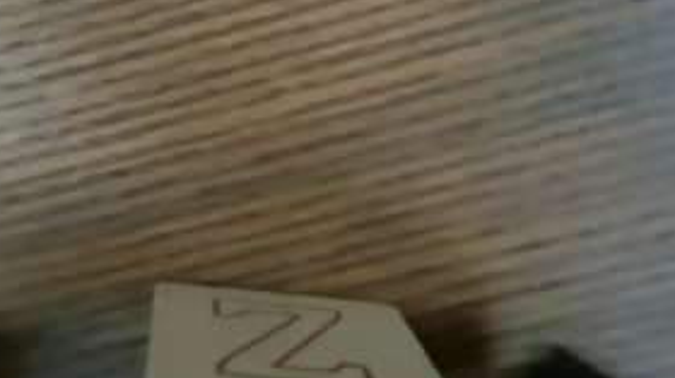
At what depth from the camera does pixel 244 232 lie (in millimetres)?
98

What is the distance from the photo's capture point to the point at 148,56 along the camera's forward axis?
9.1 cm

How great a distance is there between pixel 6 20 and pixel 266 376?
50 mm

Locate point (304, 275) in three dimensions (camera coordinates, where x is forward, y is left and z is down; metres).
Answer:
(0.101, 0.004, 0.011)

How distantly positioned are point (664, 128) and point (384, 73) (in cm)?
3.7

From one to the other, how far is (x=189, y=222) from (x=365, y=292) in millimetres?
24

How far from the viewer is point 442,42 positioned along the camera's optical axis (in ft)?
0.32

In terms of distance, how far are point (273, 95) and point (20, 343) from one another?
0.147ft

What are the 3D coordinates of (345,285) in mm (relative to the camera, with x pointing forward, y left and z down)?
(102, -1, 12)

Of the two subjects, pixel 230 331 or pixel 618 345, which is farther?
pixel 618 345

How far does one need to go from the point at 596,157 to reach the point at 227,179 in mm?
46

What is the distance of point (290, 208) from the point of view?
3.87 inches

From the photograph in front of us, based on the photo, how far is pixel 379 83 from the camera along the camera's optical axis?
9.6cm

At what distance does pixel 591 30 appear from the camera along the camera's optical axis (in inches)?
3.91

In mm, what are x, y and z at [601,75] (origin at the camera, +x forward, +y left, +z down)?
(101, -32, -14)

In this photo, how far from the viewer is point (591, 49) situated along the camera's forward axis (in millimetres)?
100

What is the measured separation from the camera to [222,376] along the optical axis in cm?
8.0

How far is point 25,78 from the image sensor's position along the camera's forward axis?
89mm
